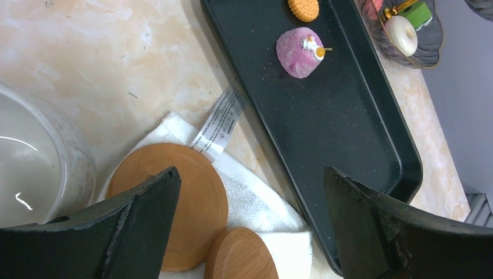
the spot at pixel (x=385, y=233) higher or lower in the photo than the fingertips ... lower
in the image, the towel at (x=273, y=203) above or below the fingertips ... below
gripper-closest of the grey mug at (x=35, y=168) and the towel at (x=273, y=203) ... the towel
